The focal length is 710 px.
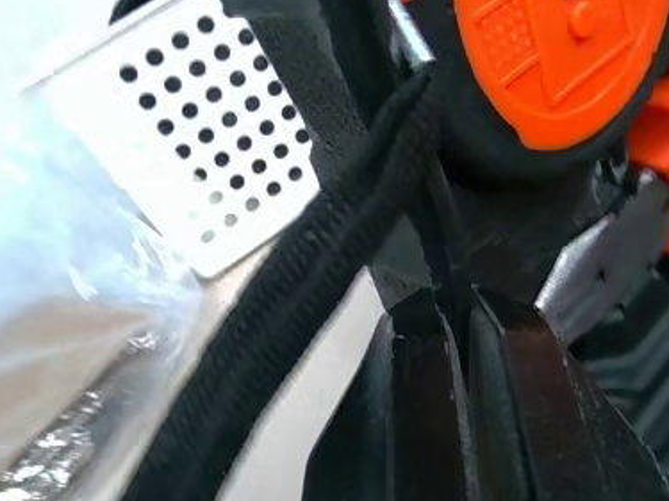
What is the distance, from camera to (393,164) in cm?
7.2

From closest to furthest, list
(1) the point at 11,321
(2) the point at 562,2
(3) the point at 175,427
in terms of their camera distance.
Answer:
(3) the point at 175,427, (2) the point at 562,2, (1) the point at 11,321

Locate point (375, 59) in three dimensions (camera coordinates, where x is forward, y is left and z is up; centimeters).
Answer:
(7.6, -0.4, 2.0)

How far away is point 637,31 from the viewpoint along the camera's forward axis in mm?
97

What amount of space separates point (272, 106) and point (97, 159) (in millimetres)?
89

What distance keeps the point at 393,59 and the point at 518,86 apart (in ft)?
0.07

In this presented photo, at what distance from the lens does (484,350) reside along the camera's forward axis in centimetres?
8.1

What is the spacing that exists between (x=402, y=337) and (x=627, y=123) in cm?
5.4

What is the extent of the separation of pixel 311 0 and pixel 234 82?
28.8cm

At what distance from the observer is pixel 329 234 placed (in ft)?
0.22

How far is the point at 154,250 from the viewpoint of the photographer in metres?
0.34

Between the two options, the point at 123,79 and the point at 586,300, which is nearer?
the point at 586,300

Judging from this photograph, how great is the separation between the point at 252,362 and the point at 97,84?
0.30 meters

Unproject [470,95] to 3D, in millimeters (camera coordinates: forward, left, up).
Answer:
(85, -16, 19)

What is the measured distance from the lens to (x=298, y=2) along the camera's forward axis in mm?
75

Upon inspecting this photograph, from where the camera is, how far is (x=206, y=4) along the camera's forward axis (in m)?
0.34

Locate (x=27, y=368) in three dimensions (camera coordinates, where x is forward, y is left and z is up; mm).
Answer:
(284, 120, -46)

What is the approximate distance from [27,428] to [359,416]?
232mm

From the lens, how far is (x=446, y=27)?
0.08 meters

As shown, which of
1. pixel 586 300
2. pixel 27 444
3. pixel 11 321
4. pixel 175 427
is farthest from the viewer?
pixel 11 321

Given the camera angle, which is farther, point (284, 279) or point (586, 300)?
point (586, 300)

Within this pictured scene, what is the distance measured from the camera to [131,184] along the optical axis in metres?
0.35

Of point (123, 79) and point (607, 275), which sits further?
point (123, 79)
